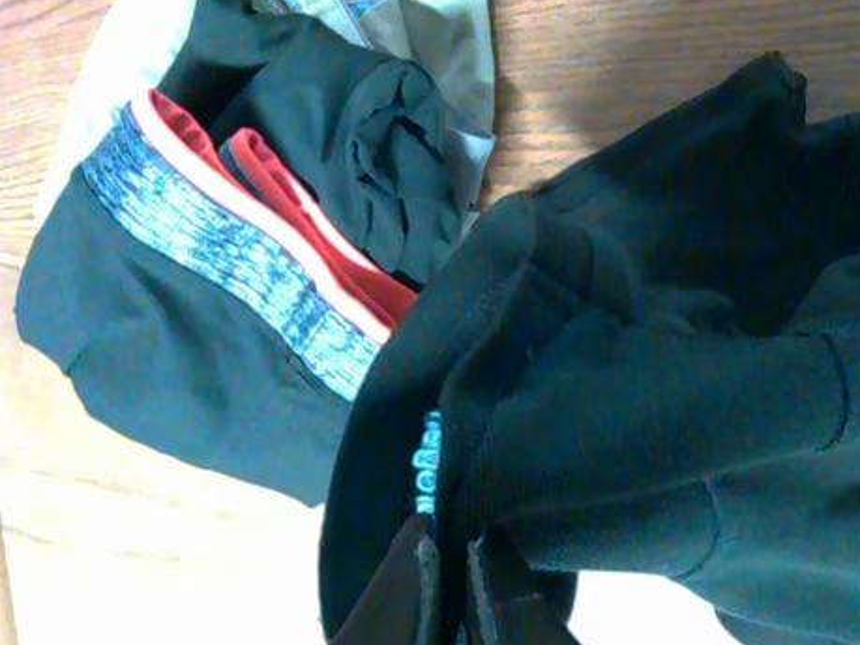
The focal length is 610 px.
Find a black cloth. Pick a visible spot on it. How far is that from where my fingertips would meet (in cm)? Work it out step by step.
Where the fingertips would meet: pixel (447, 543), depth ~ 9.5 cm
Black cloth: pixel (343, 105), depth ~ 27.0 cm
Forward = object depth - fingertip depth = 27.0 - 9.5 = 17.5 cm
Right of the fingertips ~ -4.8 cm
Down from the fingertips ~ -13.3 cm
Distance = sqrt(forward**2 + right**2 + down**2) = sqrt(17.5**2 + (-4.8)**2 + (-13.3)**2) = 22.5 cm
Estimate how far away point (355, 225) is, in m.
0.278
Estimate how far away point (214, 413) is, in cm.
29.8
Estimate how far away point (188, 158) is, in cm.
24.9
